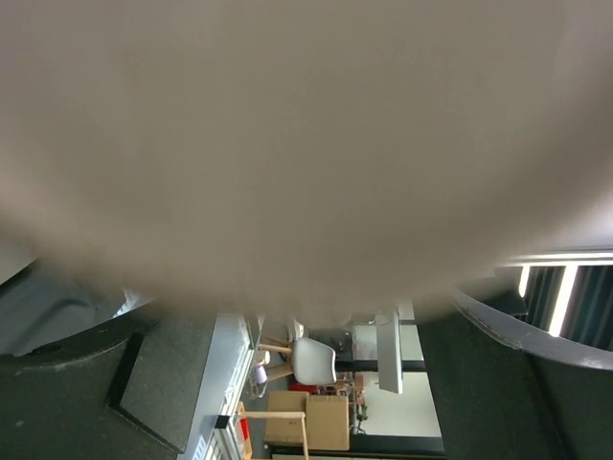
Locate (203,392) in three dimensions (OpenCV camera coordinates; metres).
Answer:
(-0.209, 0.313, 0.720)

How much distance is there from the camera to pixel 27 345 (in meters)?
0.351

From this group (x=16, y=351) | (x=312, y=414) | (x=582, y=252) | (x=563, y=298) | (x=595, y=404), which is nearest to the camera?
(x=595, y=404)

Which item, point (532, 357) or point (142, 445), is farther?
point (142, 445)

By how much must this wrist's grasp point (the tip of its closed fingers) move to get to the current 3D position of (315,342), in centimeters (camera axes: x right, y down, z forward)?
(4.0, 108.6, 354.6)

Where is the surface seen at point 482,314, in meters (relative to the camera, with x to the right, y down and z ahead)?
(0.044, 0.022, 0.095)

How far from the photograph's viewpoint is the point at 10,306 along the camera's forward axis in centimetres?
33.5

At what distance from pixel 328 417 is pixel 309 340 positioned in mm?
883

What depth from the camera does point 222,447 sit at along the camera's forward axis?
30.51 inches

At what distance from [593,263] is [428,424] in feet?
14.641

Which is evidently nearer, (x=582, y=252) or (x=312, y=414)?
(x=582, y=252)

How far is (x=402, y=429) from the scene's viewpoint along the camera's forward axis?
4.570 meters

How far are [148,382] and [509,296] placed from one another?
3.147 feet

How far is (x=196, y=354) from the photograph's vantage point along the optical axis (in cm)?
12.2

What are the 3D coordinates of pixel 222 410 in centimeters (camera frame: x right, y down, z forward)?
(-19.3, 39.0, 80.6)

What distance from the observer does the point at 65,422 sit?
0.202ft

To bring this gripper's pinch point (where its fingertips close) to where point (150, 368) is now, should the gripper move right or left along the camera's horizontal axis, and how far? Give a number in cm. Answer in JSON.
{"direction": "left", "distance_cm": 4.0}

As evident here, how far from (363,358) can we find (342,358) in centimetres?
30.4

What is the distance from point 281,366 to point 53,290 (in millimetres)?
3740

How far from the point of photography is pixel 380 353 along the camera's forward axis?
106.8cm

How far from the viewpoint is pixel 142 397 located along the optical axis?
85 millimetres

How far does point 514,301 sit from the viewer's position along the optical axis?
2.880 ft

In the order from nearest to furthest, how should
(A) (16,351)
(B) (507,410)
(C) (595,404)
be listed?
(C) (595,404) → (B) (507,410) → (A) (16,351)

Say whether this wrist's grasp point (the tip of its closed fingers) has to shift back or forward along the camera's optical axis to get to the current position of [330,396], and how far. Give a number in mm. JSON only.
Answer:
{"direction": "forward", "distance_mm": 3822}

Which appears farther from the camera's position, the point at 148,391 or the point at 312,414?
the point at 312,414

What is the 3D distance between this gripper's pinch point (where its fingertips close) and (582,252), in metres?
0.870

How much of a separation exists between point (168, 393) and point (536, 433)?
86 millimetres
